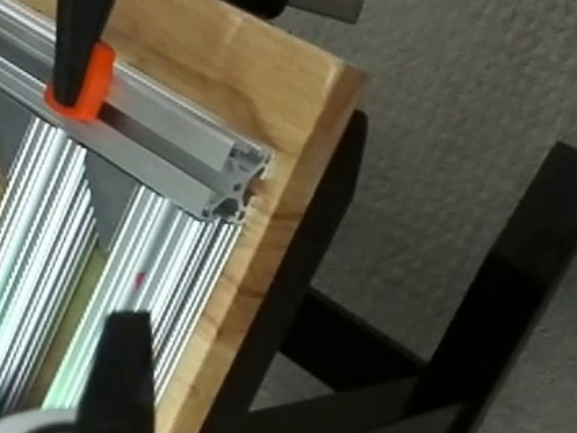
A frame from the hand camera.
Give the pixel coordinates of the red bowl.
not in this picture
Point to the wooden robot bench, then give the depth in cm.
(227,60), 46.5 cm
distance camera the point at (547,16)
approx. 105.9 cm
